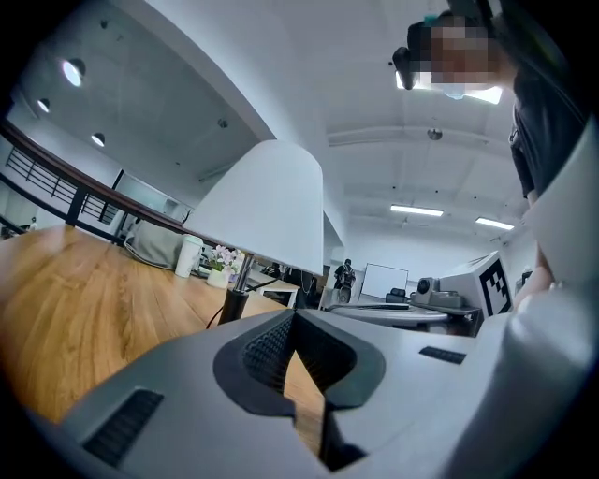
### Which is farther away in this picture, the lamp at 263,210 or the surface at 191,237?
the surface at 191,237

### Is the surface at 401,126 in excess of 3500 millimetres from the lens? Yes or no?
no

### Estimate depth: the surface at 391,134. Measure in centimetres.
about 170.5 centimetres

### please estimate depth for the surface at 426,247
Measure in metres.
about 3.544 metres

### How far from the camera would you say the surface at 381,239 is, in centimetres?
about 421.3 centimetres

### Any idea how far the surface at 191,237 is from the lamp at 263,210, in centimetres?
about 60.2 centimetres

